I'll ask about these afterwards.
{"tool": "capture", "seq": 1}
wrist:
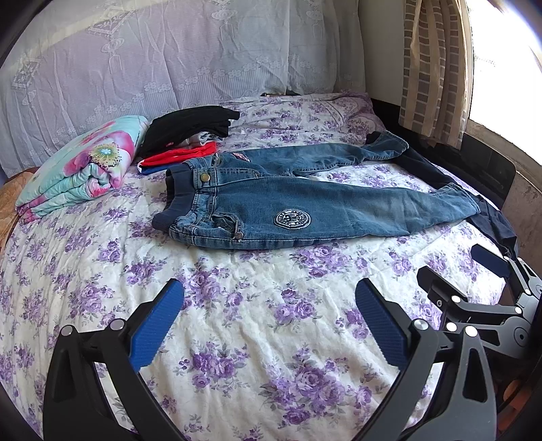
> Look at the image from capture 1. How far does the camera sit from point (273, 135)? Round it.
around 62cm
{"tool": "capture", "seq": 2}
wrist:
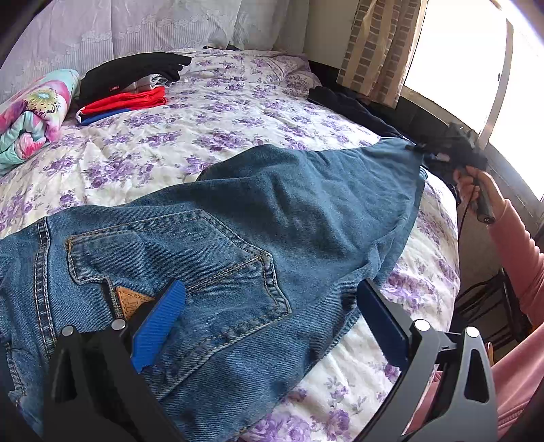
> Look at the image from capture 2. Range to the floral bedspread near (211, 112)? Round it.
around 34cm
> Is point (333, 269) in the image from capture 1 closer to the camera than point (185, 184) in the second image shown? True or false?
false
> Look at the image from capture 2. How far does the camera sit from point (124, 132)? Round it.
around 25cm
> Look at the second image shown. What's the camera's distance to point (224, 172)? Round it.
around 17cm
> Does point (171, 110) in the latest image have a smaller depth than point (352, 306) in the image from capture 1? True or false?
false
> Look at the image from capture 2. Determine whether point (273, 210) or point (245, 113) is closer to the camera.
point (273, 210)
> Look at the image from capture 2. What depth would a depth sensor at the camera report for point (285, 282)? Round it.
around 12cm
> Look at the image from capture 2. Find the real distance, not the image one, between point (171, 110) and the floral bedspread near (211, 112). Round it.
around 8cm
